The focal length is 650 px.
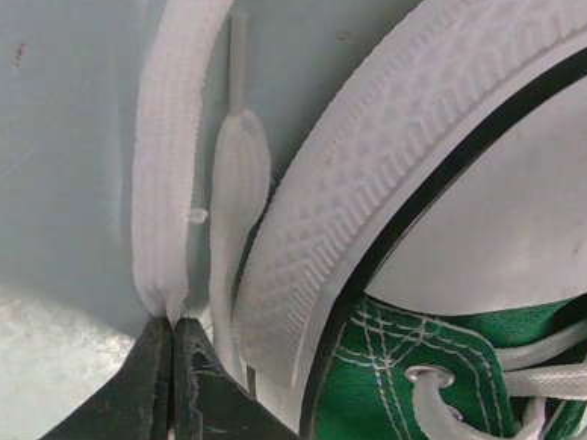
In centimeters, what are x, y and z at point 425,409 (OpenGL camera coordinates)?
(2.7, -3.9, -14.0)

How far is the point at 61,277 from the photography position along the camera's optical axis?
0.391 ft

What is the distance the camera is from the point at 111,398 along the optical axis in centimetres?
9.0

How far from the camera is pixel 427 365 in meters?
0.136

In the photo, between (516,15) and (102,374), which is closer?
(516,15)

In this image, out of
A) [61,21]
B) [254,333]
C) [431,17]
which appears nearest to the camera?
[61,21]

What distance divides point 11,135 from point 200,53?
0.032 m

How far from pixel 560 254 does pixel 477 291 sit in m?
0.016

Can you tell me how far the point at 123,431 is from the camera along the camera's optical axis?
7.9 cm

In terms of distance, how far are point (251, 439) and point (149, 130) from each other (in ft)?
0.176

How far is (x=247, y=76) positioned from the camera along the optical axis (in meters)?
0.114

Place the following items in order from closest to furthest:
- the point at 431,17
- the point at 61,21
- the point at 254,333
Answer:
the point at 61,21 < the point at 431,17 < the point at 254,333

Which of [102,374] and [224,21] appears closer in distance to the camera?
[224,21]

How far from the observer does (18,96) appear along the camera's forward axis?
92mm

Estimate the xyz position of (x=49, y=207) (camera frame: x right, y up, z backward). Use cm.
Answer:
(-4.2, 0.2, -10.8)

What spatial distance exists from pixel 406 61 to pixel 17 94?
0.061 meters

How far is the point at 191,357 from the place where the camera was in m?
0.111

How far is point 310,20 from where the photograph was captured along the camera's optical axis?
0.114 m

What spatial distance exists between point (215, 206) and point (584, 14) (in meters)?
0.066

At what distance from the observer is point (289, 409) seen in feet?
0.458

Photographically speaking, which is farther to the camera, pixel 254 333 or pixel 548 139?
pixel 254 333

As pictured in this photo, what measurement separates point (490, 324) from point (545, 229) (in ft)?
0.080

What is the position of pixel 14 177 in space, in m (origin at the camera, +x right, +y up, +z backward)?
(-0.045, 0.007, -0.100)
